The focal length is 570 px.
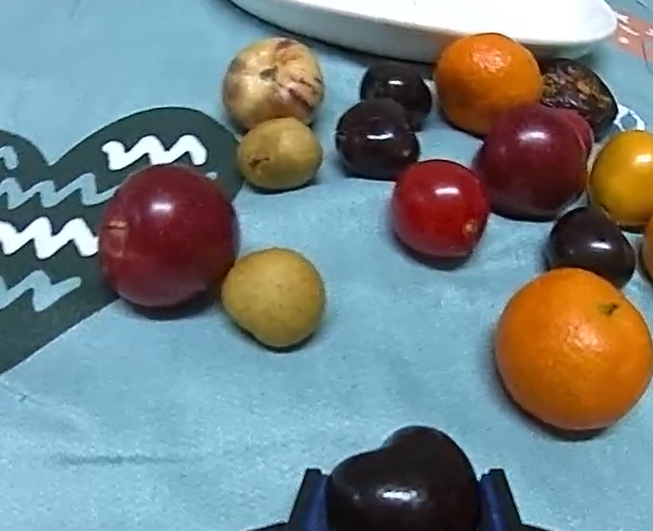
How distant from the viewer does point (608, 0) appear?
0.40m

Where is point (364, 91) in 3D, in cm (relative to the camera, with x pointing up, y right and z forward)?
(7.1, 1.4, 22.5)

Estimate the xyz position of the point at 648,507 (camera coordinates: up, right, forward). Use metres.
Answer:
(-0.062, 0.084, 0.123)

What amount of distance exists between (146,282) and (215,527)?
0.06 metres

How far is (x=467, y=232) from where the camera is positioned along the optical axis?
0.17 metres

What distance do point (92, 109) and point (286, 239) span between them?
114 millimetres

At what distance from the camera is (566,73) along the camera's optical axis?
24.2 cm

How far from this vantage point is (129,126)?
215mm

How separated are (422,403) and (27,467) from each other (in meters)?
0.10

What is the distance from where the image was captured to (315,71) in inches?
8.38

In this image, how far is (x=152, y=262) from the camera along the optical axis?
0.464ft

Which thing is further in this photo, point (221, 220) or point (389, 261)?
point (389, 261)

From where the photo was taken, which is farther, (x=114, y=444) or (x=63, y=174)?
(x=63, y=174)

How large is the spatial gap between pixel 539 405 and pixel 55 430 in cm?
12.1

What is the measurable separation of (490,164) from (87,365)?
0.14 meters

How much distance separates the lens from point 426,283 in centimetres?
17.4

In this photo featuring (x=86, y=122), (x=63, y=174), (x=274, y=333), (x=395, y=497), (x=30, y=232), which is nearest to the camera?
(x=395, y=497)

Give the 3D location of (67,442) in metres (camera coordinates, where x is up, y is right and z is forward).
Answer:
(-0.041, -0.065, 0.125)

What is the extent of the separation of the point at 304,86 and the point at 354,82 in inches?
1.90

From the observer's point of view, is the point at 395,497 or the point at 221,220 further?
the point at 221,220

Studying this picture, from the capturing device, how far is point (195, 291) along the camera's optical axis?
0.492 ft

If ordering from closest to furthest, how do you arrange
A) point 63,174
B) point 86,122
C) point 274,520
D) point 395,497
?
point 395,497 < point 274,520 < point 63,174 < point 86,122

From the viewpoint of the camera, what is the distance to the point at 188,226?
14.3cm
